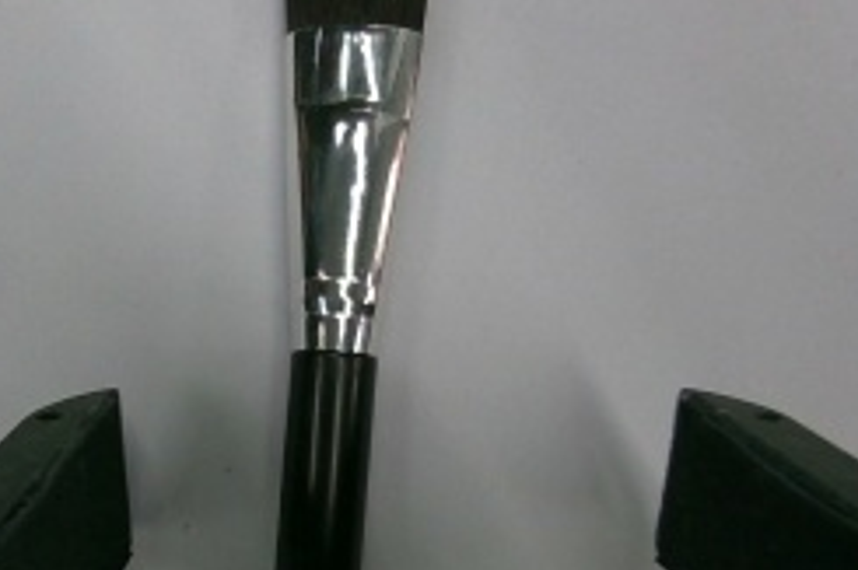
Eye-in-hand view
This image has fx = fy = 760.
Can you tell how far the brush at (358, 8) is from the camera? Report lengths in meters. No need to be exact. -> around 0.10 meters
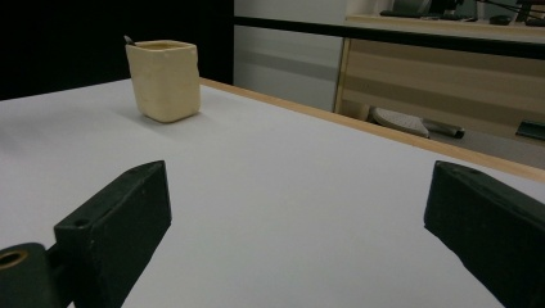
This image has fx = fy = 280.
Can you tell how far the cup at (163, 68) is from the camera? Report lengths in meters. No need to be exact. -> around 0.39 meters
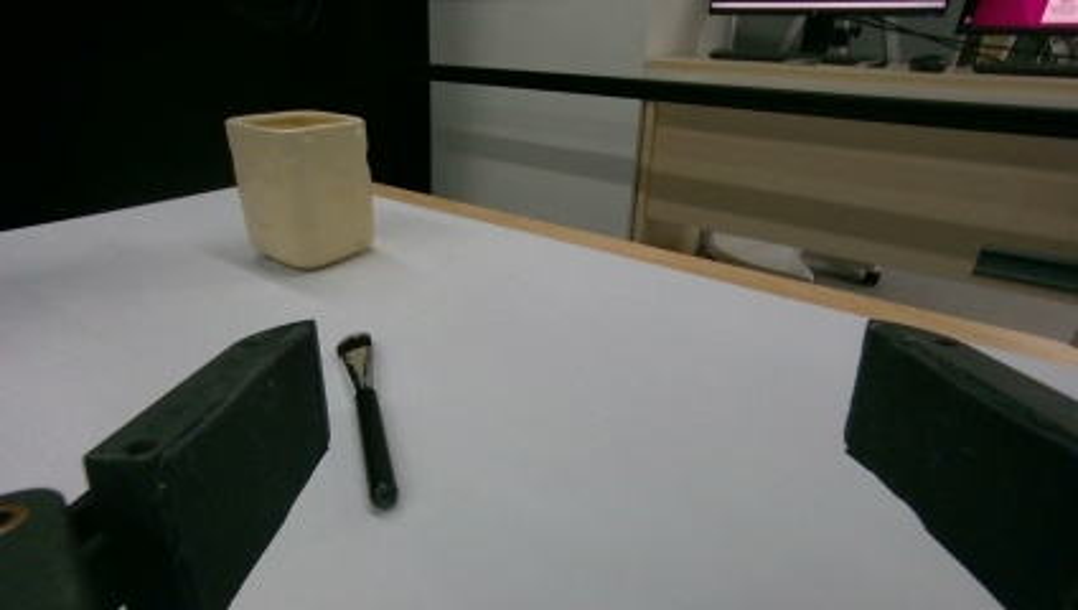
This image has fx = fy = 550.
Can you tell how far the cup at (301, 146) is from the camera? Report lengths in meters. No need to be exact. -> around 0.39 meters
